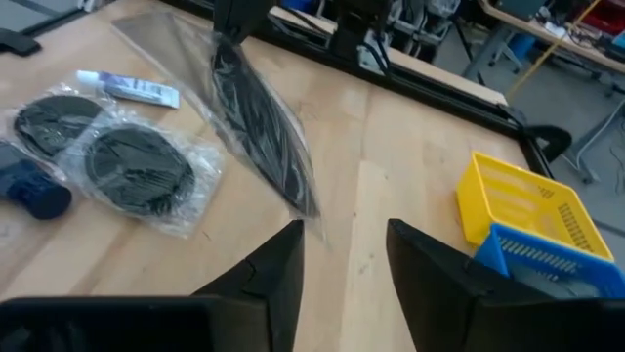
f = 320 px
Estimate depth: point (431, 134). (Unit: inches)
19.8 inches
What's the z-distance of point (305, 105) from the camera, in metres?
0.450 metres
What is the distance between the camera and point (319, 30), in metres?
0.597 metres
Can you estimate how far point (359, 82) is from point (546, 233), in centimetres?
35.3 centimetres
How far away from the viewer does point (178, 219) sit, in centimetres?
27.7 centimetres
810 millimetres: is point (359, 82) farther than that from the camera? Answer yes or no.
no
